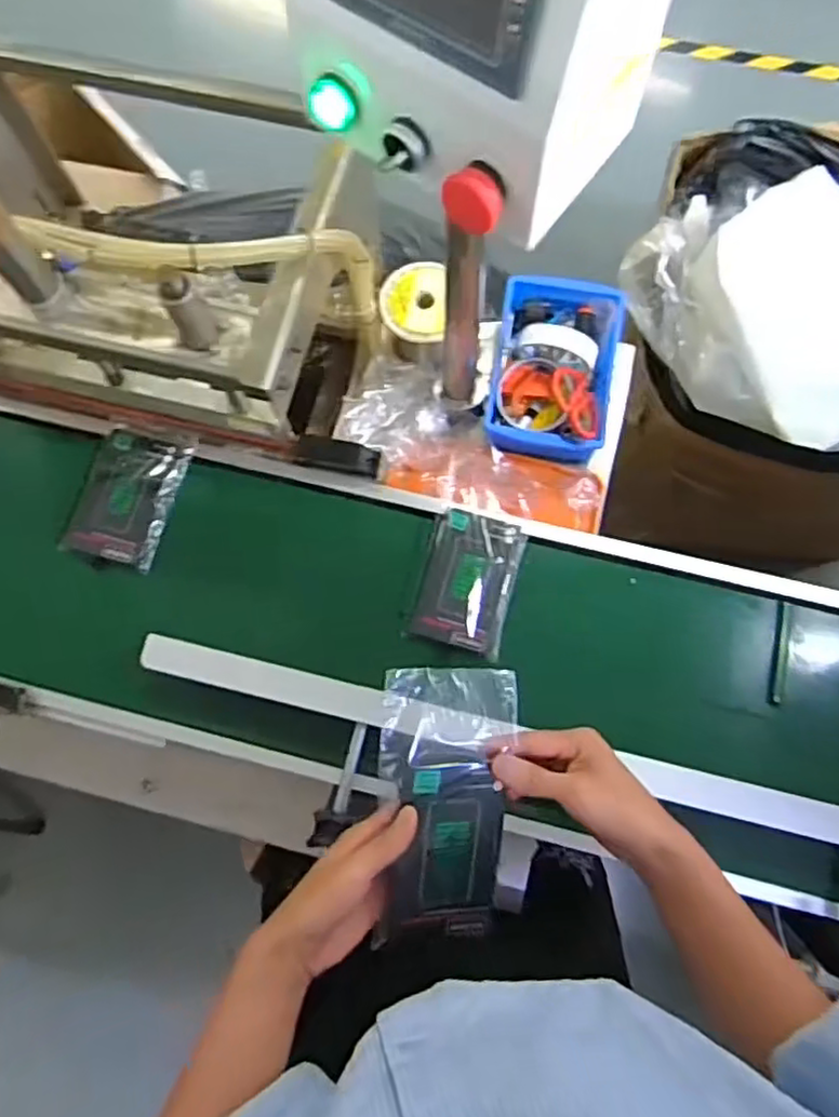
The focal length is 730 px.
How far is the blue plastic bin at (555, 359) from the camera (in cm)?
83.9
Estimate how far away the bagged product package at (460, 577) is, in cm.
72.8
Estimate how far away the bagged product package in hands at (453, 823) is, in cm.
51.3
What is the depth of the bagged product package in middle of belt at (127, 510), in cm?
76.3
